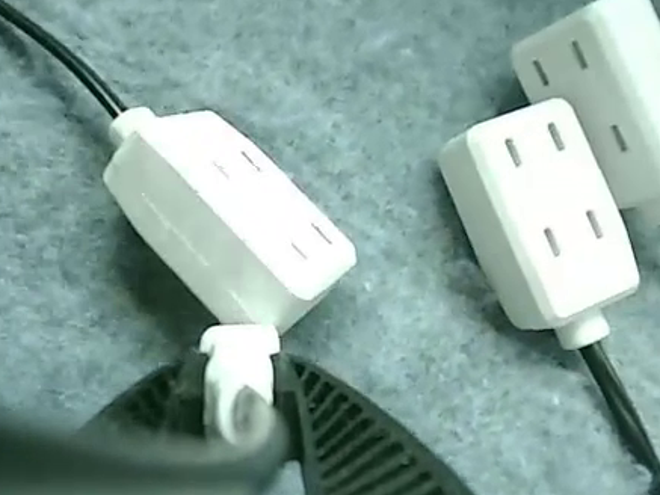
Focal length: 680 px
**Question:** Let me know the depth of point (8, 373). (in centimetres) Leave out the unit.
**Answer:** 13.9

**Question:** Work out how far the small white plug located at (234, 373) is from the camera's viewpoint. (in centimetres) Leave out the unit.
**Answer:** 11.3

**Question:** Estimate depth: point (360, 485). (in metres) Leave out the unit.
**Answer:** 0.092

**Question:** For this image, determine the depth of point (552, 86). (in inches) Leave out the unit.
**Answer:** 6.6

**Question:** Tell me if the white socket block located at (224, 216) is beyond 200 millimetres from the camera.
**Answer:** No

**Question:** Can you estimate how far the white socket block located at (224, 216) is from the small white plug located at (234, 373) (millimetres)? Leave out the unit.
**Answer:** 30

